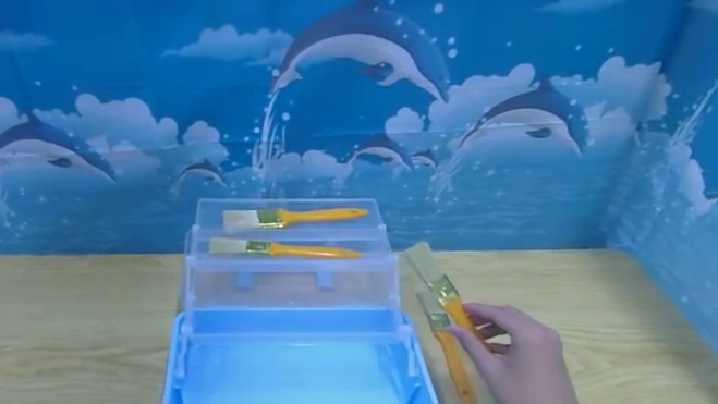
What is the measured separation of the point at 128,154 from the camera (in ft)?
1.961

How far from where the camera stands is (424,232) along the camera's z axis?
0.778m

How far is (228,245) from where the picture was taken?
59.1 cm

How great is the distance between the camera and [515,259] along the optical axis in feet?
2.742

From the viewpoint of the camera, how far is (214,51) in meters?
0.540

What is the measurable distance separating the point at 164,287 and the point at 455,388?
38.9cm

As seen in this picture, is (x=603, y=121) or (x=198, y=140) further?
(x=603, y=121)

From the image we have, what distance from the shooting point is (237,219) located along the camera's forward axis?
63.5cm

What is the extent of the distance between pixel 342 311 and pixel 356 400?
109 millimetres

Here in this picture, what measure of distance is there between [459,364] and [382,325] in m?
0.106

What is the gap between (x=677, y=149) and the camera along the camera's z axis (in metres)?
0.756

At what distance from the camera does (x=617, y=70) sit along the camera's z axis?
659 mm

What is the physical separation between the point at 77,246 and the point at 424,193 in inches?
19.59

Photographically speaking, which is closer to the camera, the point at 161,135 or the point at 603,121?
the point at 161,135

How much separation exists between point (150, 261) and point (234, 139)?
0.836 ft

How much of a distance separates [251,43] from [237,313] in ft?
1.080

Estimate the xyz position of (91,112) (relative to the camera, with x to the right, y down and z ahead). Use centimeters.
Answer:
(-30.7, -11.7, 55.3)

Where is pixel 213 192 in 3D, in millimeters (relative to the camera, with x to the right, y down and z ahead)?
(-192, -14, 668)

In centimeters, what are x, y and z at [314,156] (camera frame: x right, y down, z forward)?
(-5.7, -6.3, 65.7)

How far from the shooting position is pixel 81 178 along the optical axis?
1.984ft
